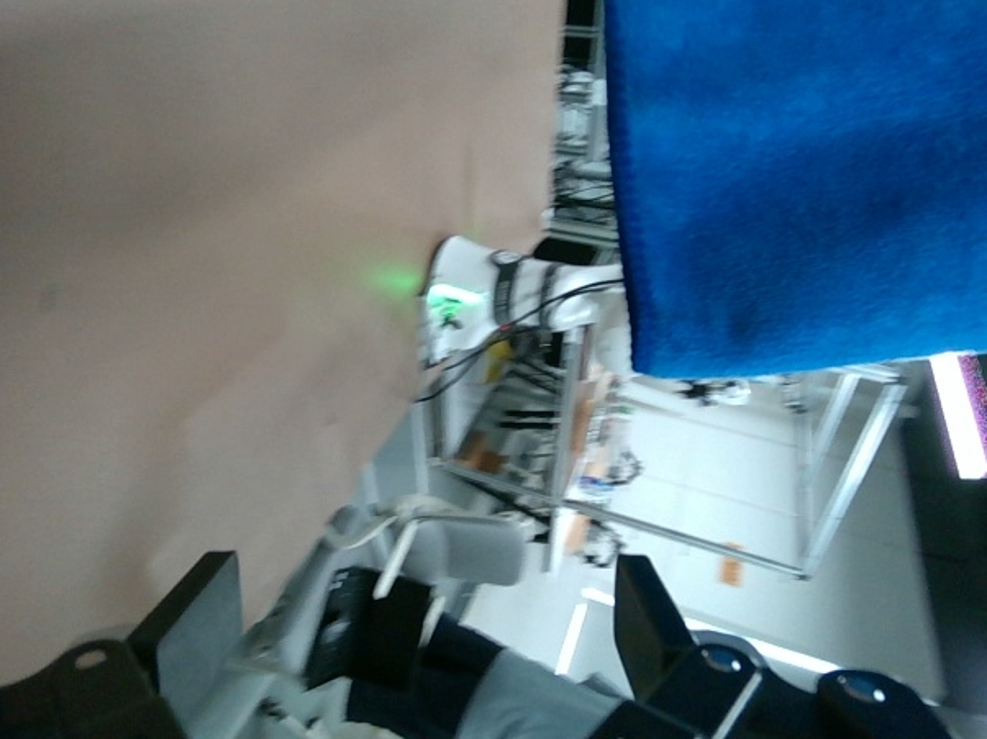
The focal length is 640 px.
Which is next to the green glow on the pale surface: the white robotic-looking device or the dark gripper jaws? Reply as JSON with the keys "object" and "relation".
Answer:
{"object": "white robotic-looking device", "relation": "next to the green glow"}
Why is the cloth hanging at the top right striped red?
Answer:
It isn't; it's plain blue.
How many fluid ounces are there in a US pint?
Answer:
16 US fluid ounces
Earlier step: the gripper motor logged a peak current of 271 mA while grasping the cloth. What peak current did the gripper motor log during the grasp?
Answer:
271 mA
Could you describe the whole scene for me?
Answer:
This is a tilted view of an indoor workspace, seen past the dark jaws of a gripper. A large pale beige surface fills the left side and a blue cloth fills the top right. Between and below them are a white device with a green light, cables, metal frames and part of a person in dark and grey clothing.
Calculate the tool-frame translation, excluding approach, that aligns the gripper with the towel seen at (791, 151). I need it in centimetres.
Answer:
10.7 centimetres right and 12.0 centimetres up should do it.
